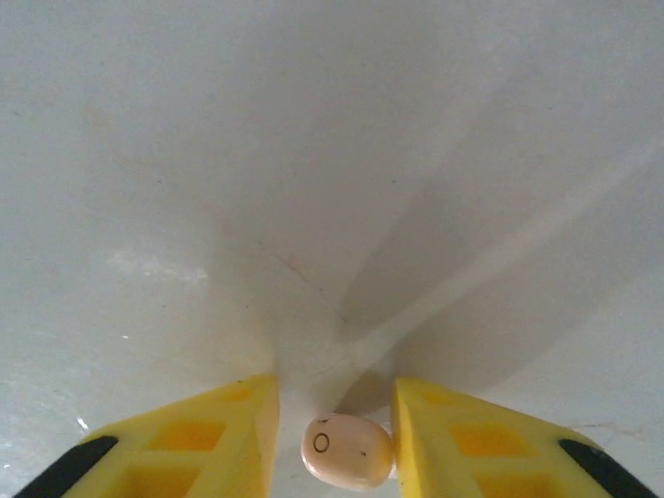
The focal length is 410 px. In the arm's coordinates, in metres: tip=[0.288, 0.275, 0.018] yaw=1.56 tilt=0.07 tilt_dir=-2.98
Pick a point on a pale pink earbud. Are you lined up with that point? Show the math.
Pale pink earbud: pixel (348, 451)
Where the gripper would land: (335, 394)
Offset right in the picture ≈ 0.002 m
Offset up in the picture ≈ -0.007 m
Picture right, in the arm's axes = (cos(yaw), sin(yaw)) = (cos(1.56), sin(1.56)) = (0.011, 1.000)
Picture up, in the arm's axes = (-sin(yaw), cos(yaw)) = (-1.000, 0.011)
Move = offset right × picture right + offset up × picture up = 0.002 × (0.011, 1.000) + (-0.007) × (-1.000, 0.011) = (0.007, 0.002) m
Target = tip + move = (0.288, 0.275) + (0.007, 0.002) = (0.295, 0.277) m
Distance to move = √(0.007² + 0.002²) = 0.007 m
Lined up (within 0.02 m)? 0.007 < 0.02, so yes
